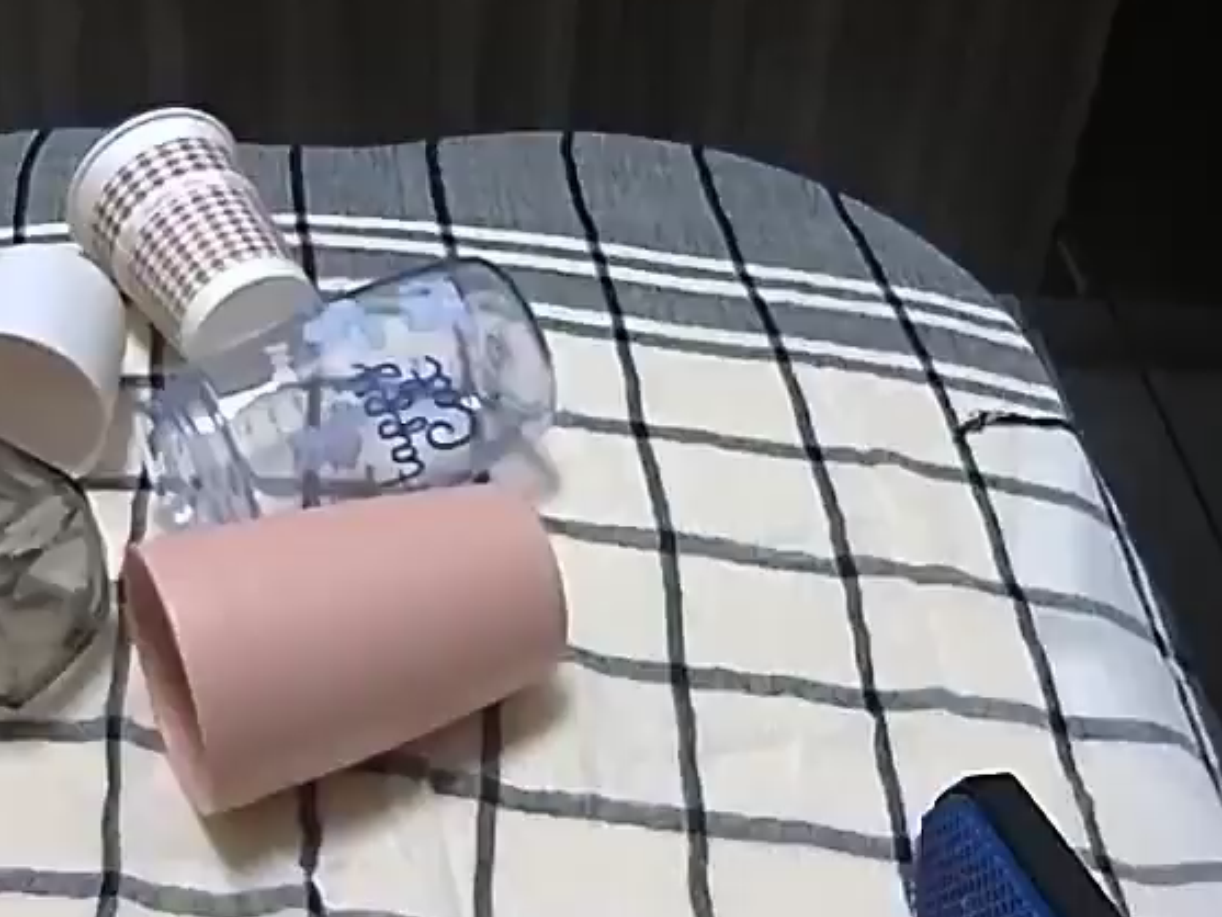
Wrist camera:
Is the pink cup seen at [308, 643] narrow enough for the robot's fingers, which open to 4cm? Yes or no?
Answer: no
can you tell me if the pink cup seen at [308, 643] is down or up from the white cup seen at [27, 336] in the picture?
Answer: down
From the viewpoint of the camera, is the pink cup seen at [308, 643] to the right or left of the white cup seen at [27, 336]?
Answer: right
